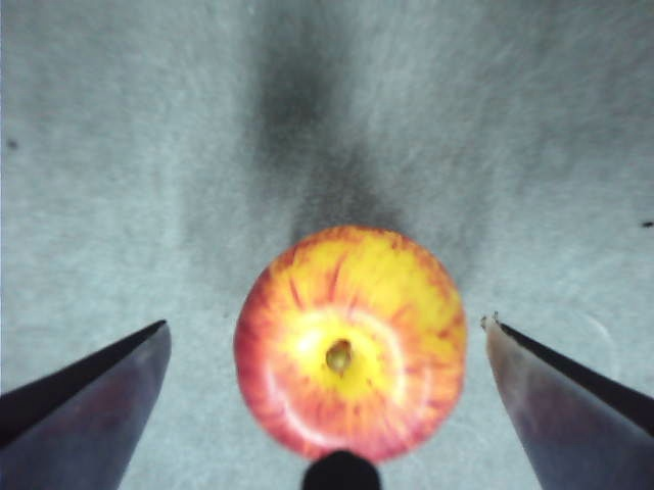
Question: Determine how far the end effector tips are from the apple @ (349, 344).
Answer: Approximately 1.0 cm.

